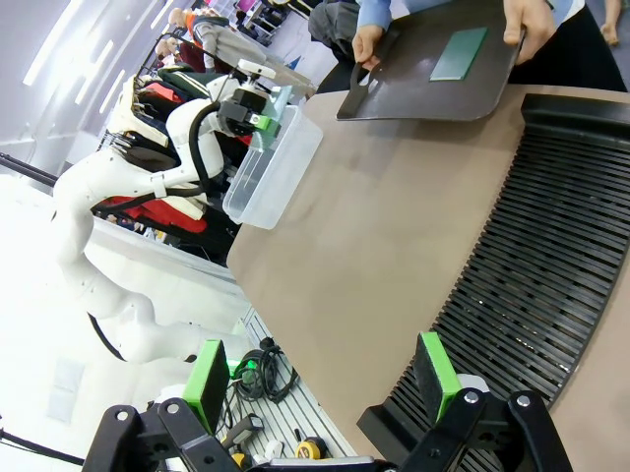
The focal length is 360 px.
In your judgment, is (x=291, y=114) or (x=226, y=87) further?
(x=291, y=114)

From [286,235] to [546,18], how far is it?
68.6 cm

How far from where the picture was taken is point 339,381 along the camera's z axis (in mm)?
532

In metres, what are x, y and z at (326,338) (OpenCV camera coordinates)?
(0.018, 0.164, 0.595)

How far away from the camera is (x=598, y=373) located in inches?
9.50

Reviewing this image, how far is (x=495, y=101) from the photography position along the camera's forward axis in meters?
0.39

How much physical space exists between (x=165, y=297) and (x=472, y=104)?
191.8 centimetres

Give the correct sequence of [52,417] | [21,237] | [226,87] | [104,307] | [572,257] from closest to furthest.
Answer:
[572,257], [226,87], [104,307], [21,237], [52,417]

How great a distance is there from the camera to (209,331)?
40.07 inches

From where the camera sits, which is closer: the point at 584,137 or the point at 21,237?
the point at 584,137

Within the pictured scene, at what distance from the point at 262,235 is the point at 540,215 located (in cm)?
72.1

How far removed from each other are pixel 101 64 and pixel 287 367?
4.02 m

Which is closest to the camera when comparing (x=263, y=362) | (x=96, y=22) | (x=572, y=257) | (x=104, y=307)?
(x=572, y=257)

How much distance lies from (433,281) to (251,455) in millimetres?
720

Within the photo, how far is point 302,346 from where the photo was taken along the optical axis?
25.12 inches

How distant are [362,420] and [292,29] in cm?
517.1

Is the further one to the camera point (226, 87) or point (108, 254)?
point (108, 254)

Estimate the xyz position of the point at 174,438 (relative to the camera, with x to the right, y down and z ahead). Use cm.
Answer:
(-3.8, 5.3, 8.1)

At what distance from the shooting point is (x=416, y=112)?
1.716ft

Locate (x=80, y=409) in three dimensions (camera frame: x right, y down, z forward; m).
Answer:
(-1.414, 1.001, 1.643)

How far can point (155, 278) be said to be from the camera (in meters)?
1.88

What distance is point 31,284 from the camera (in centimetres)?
141.9

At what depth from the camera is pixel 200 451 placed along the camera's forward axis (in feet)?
0.25
